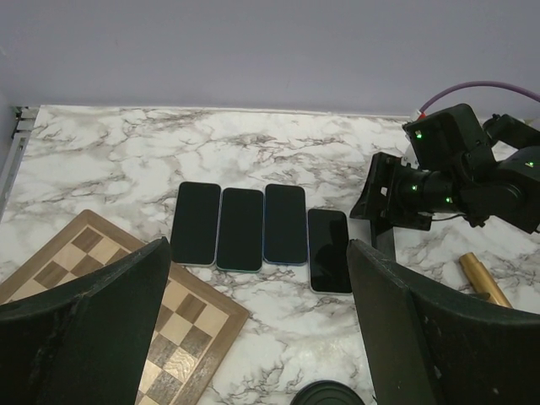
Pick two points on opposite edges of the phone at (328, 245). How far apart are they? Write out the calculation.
Physical size ≈ 14.2 cm
Edge pixels: (326, 210), (331, 293)
Size in the image = √((331 - 326)² + (293 - 210)²) = 83 px
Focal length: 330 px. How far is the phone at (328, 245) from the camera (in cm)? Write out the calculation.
Depth = focal length × physical size / size in the image = 330 × 14.2 / 83 = 56.5 cm
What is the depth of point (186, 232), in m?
0.51
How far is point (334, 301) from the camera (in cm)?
50.0
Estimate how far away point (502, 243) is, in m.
0.61
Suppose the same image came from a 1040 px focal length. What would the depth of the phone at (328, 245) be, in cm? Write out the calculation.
Depth = focal length × physical size / size in the image = 1040 × 14.2 / 83 = 177.9 cm
